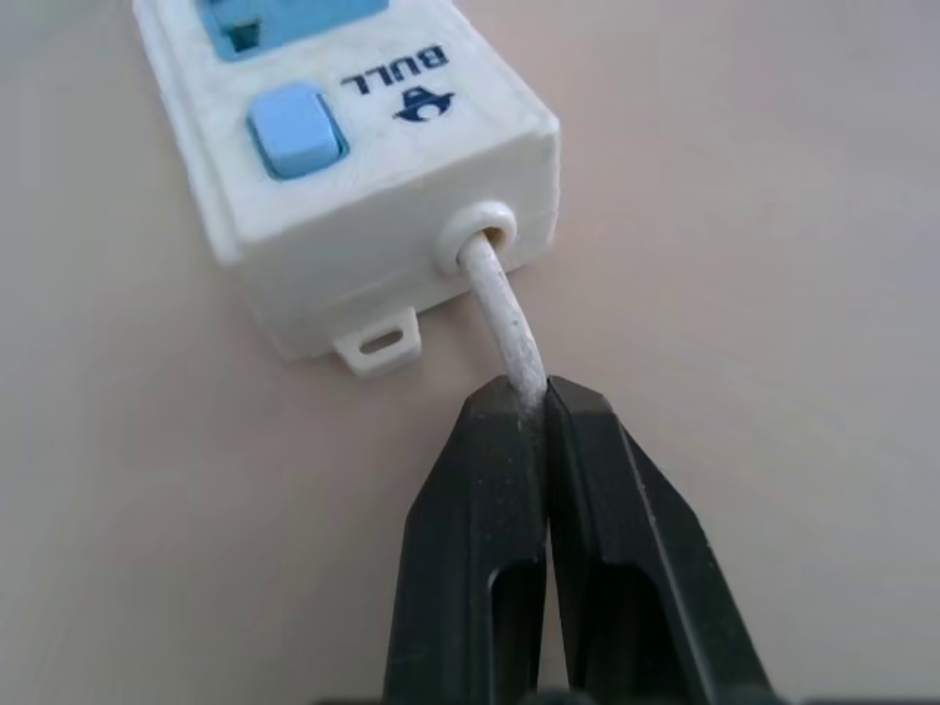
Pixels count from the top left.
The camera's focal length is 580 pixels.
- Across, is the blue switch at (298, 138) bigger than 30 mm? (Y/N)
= N
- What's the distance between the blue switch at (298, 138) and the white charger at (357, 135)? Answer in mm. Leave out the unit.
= 10
